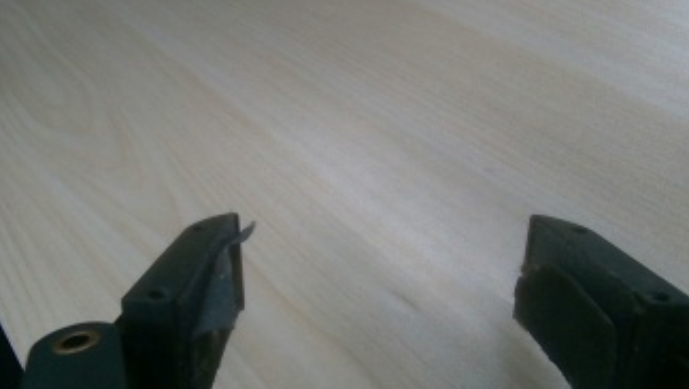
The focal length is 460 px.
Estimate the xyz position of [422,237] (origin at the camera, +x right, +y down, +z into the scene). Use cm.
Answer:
(2.3, 1.3, 13.9)

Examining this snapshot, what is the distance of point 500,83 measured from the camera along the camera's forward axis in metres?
0.160

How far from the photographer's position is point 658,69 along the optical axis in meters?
0.150

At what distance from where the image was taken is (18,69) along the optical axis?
22.7 cm

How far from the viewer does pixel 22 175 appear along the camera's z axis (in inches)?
7.45

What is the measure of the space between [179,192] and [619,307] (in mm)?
142

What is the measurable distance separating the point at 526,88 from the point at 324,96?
0.233 feet

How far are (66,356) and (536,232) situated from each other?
83 millimetres

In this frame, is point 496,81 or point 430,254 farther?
point 496,81

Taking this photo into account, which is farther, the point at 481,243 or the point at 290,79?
the point at 290,79

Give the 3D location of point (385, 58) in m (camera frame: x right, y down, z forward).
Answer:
(0.016, -0.052, 0.178)

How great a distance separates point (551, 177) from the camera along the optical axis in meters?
0.140

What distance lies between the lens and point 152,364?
6.5cm

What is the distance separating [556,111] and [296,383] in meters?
0.116

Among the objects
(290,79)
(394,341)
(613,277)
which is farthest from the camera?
(290,79)

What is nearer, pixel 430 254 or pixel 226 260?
pixel 226 260

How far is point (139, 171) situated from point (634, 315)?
16.5cm

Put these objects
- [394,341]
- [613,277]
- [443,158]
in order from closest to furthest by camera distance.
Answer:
[613,277], [394,341], [443,158]

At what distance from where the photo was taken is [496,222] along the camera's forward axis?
0.136 meters

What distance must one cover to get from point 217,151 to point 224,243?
0.094 meters

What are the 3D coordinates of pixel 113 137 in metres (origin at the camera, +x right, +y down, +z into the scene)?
(-0.094, -0.023, 0.189)

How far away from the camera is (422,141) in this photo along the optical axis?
6.13 inches

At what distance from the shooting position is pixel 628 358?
6.7 cm
